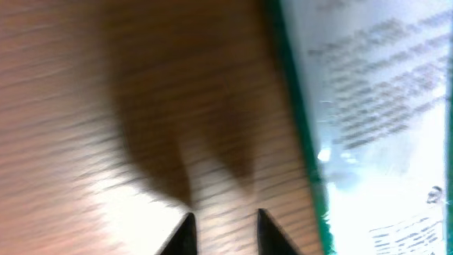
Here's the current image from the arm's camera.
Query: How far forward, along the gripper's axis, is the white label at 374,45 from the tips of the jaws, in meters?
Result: Approx. 0.024 meters.
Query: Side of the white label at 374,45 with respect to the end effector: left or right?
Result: The white label at 374,45? right.
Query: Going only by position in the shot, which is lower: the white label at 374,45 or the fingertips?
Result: The fingertips are lower in the shot.
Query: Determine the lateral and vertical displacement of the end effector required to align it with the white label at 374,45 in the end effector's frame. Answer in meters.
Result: It's 0.055 meters right and 0.064 meters up in the gripper's frame.
